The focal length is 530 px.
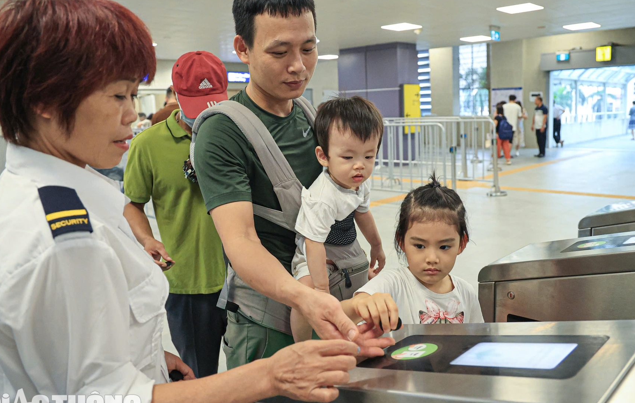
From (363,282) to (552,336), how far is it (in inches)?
25.7

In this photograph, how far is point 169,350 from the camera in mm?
3231

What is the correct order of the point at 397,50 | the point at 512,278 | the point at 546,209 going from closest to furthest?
the point at 512,278 → the point at 546,209 → the point at 397,50

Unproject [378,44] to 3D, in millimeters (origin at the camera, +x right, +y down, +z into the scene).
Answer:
(1457, -3755, 12680)

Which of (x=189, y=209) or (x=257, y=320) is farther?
(x=189, y=209)

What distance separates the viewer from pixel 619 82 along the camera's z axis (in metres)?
20.8

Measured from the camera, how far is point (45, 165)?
810mm

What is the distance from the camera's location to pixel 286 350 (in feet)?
2.87

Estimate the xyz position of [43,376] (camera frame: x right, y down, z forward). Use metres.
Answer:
(-0.39, 0.25, 0.76)

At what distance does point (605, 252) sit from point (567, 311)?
0.70 ft

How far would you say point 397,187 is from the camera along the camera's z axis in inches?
352

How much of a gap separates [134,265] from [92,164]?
182 millimetres

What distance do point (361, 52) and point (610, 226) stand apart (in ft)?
36.8

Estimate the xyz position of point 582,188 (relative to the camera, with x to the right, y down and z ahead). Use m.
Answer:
(4.07, -0.20, 8.06)

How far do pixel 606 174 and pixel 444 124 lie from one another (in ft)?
10.7

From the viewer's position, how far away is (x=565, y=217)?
19.7ft

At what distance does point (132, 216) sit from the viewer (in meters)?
2.06

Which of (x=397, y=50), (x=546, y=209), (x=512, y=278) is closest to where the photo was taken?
(x=512, y=278)

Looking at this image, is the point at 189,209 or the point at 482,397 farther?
the point at 189,209

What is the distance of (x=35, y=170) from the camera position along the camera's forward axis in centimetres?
80

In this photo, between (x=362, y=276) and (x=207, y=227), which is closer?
(x=362, y=276)

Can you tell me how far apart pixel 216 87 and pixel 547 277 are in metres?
1.37

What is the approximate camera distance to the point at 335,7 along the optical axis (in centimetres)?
812
